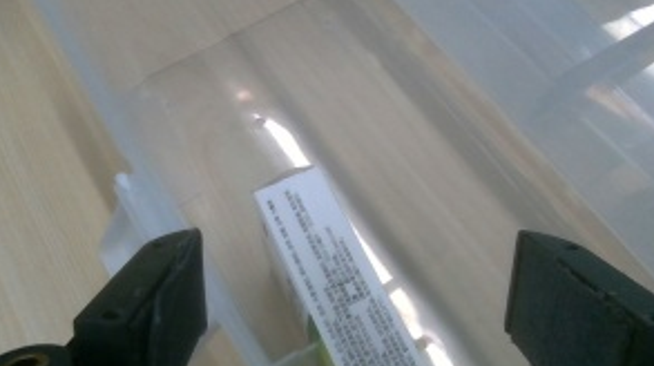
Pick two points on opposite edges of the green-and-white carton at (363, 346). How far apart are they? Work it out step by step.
Physical size: about 2.8 cm
Opposite edges: (334, 361), (406, 326)
Size in the image = sqrt((406 - 334)^2 + (361 - 326)^2) = 80 px
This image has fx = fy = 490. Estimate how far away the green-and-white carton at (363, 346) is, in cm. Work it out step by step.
Depth = focal length * physical size / size in the image = 490 * 2.8 / 80 = 17.1 cm
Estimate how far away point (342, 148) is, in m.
0.295
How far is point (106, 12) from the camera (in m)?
0.331
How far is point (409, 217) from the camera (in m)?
0.280
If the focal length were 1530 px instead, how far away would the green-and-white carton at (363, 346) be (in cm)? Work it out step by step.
Depth = focal length * physical size / size in the image = 1530 * 2.8 / 80 = 53.5 cm
